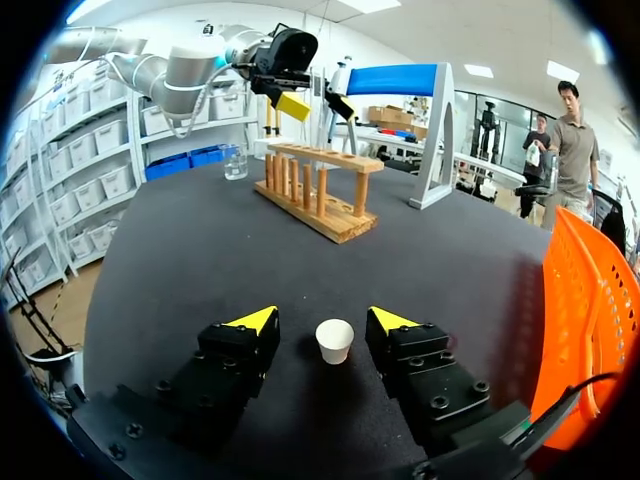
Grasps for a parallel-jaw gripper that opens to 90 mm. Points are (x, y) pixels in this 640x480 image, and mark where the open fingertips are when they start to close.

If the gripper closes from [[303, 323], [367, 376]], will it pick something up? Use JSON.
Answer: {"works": true}

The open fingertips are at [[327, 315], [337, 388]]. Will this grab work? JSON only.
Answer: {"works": true}

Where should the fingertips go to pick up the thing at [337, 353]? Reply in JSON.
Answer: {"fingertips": [[300, 345], [367, 350]]}

